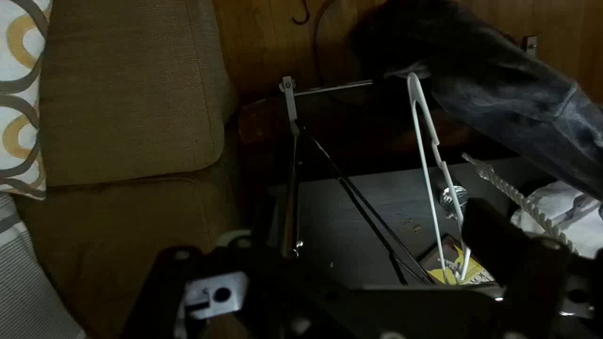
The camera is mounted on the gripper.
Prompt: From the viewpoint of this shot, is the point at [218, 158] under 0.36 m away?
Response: nope

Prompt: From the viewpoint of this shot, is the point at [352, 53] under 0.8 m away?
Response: nope

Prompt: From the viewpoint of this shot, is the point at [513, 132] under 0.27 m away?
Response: nope

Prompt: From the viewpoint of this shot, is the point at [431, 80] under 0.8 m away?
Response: yep

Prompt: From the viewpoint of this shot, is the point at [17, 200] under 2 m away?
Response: yep

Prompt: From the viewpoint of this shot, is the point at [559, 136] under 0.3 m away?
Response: nope

